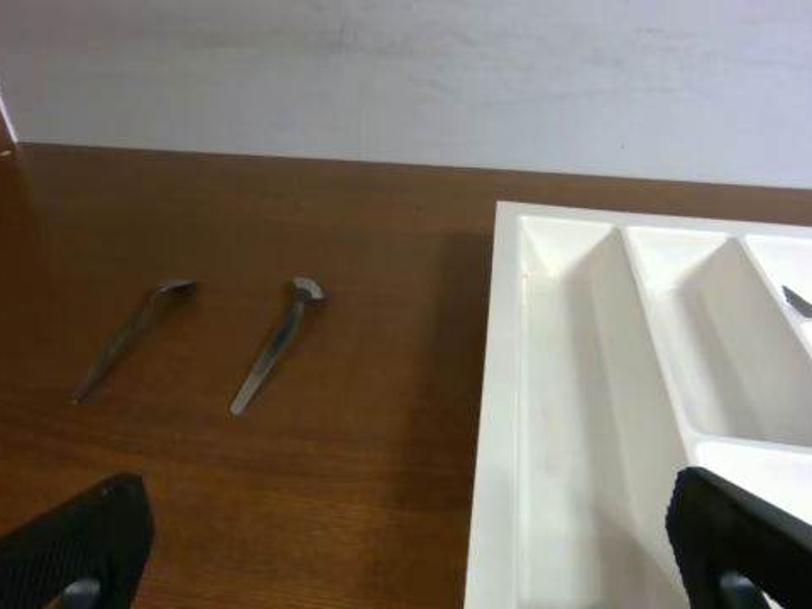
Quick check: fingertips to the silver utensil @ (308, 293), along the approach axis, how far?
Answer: 303 mm.
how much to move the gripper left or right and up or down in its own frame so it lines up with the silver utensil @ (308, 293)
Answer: 80 mm left, 100 mm down.
